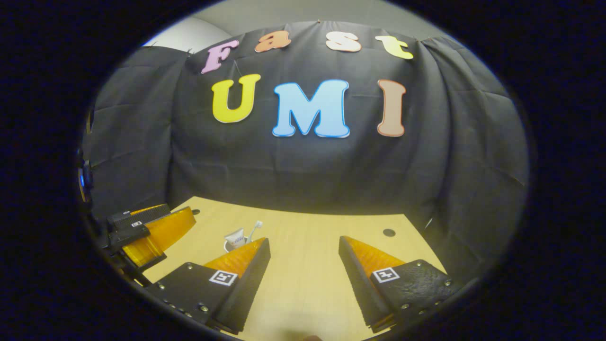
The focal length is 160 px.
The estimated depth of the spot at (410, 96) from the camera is forty-eight centimetres.
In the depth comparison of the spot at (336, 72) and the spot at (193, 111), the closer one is the spot at (336, 72).
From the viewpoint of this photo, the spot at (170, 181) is seventy-seven centimetres away.
